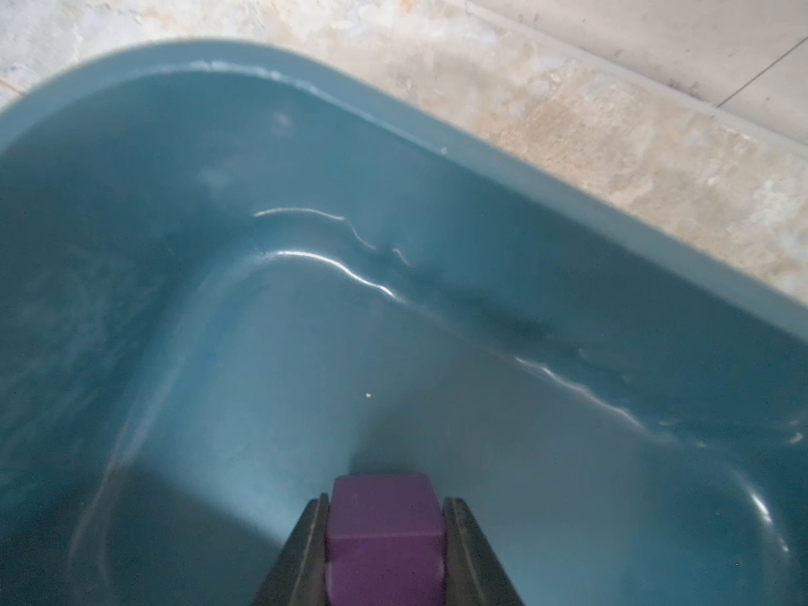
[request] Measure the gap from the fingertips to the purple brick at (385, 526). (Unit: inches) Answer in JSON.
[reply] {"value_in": 0.8}
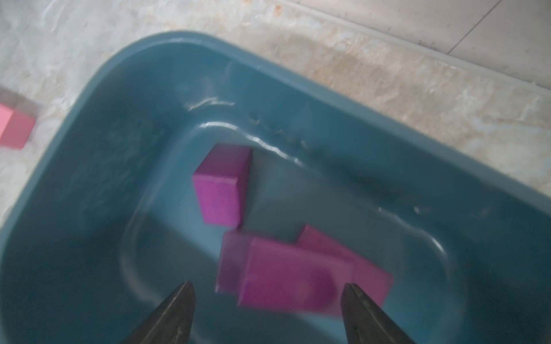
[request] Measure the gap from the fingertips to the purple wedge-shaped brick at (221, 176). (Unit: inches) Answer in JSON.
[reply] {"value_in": 2.5}
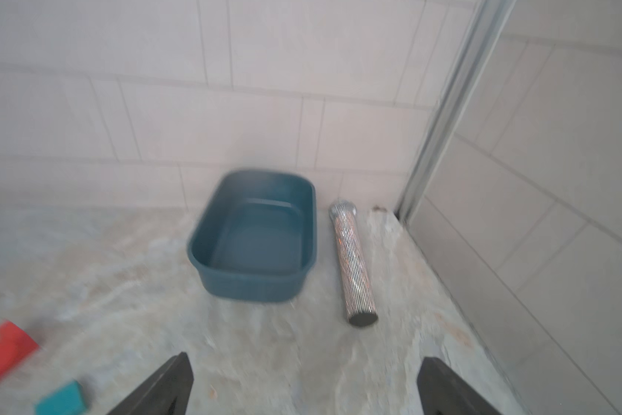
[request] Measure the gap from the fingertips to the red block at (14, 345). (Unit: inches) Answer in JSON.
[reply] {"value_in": 13.0}
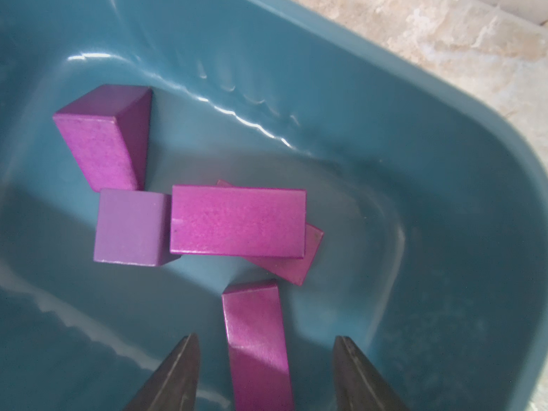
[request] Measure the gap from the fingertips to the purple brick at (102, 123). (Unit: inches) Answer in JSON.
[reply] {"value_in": 4.5}
